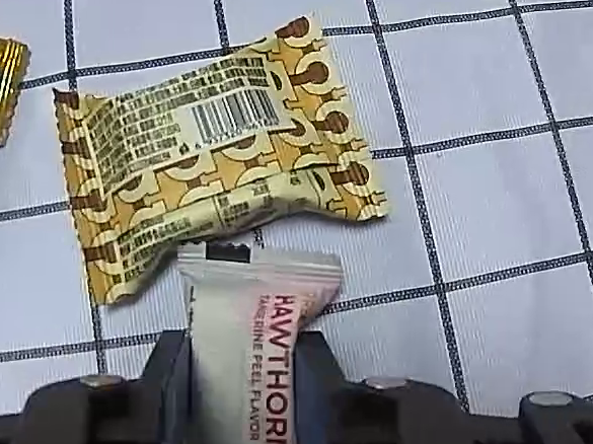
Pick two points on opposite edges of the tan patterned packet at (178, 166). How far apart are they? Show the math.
Physical size ≈ 7.2 cm
Edge pixels: (69, 202), (353, 110)
Apparent size = √((353 - 69)² + (202 - 110)²) = 299 px
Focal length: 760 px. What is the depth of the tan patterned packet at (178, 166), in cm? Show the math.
Depth = focal length · physical size / apparent size = 760 · 7.2 / 299 = 18.3 cm
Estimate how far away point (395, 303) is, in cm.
17.8
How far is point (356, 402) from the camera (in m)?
0.096
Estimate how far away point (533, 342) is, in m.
0.173
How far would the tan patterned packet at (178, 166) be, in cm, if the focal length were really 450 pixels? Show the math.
Depth = focal length · physical size / apparent size = 450 · 7.2 / 299 = 10.8 cm
